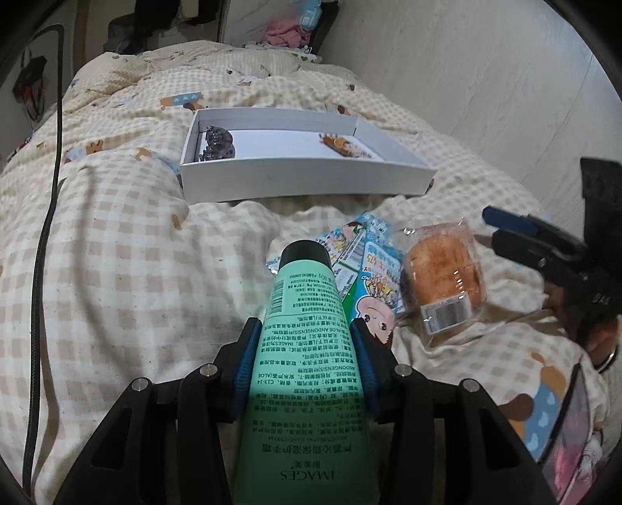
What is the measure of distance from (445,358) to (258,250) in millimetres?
154

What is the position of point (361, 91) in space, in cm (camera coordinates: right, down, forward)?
(13.2, -40.4, 43.6)

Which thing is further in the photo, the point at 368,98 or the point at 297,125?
the point at 368,98

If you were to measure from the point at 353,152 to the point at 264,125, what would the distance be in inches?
5.53

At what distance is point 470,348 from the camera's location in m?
0.133

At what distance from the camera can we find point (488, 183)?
0.209 metres

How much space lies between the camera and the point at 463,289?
140 mm

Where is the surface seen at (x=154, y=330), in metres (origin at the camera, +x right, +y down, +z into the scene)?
(-0.056, 0.025, 0.075)

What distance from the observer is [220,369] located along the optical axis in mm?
75

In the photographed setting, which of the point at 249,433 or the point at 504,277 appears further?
the point at 504,277

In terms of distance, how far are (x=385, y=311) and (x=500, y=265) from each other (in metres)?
0.144

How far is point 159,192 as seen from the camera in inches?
5.04

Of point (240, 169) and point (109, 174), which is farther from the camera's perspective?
point (240, 169)

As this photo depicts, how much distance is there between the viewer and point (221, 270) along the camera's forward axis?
0.388ft

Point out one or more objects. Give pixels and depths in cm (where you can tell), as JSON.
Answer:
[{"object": "checked quilt", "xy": [117, 272], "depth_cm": 7.2}, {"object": "clear-wrapped orange bun", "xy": [443, 276]}]

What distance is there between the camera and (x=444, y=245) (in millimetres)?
153

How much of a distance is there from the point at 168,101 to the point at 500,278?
48.3 cm

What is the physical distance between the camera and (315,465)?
0.053 m
